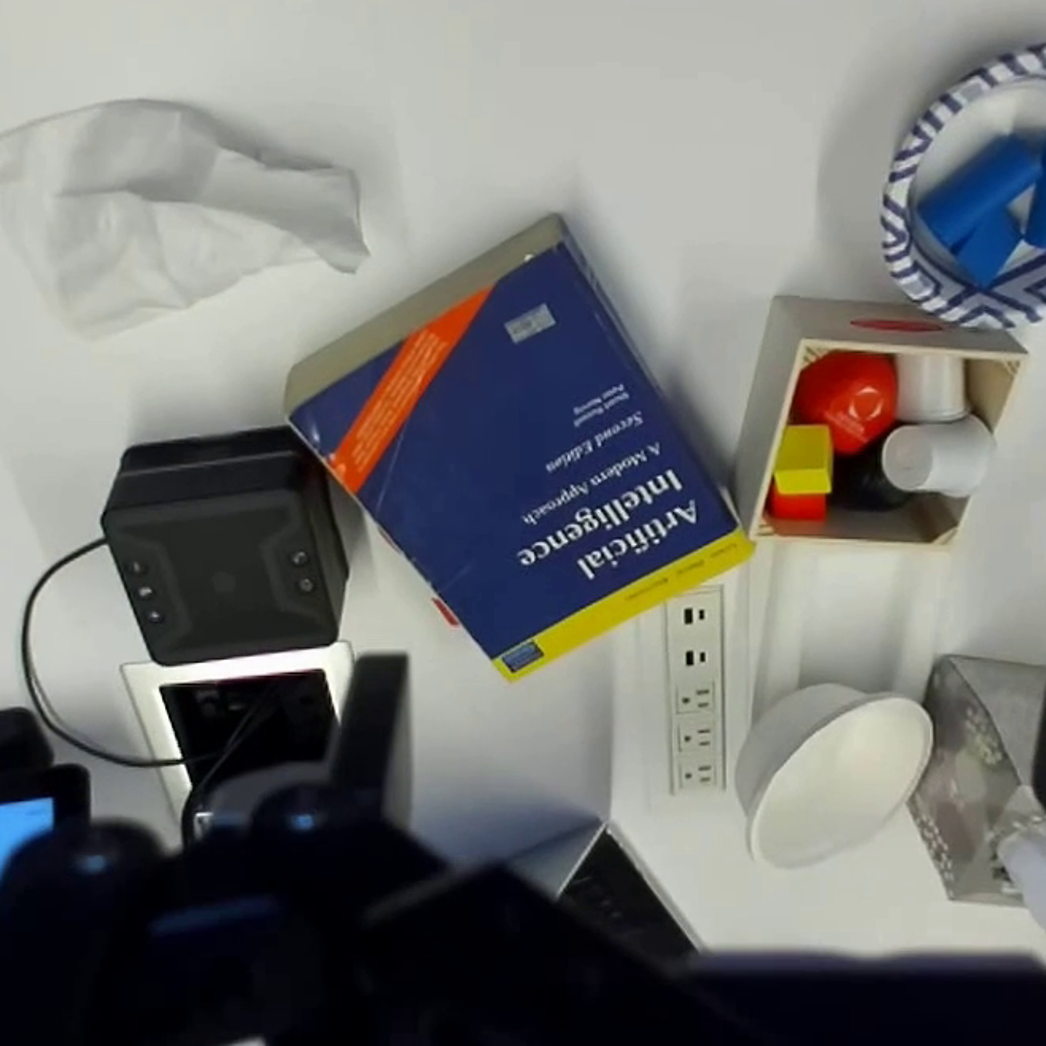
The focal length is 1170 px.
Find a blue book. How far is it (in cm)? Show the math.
Position in the image: (476, 409)
Opposite edges: (390, 538), (653, 384)
Size in pixels = √((653 - 390)² + (538 - 384)²) = 305 px
Actual size ≈ 18.3 cm
Distance = focal length · actual size / size in pixels = 1170 · 18.3 / 305 = 70.2 cm
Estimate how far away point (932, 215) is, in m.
0.638
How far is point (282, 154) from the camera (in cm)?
62.5
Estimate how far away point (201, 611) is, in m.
0.705
